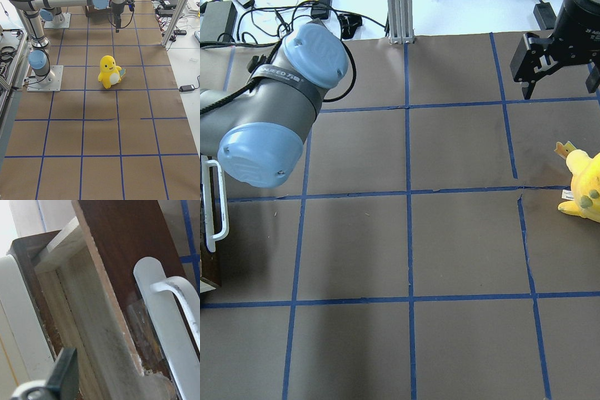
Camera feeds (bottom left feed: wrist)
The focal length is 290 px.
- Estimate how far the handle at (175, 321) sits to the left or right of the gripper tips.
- Right by 22 millimeters
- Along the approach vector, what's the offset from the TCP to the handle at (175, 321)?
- Around 66 millimeters
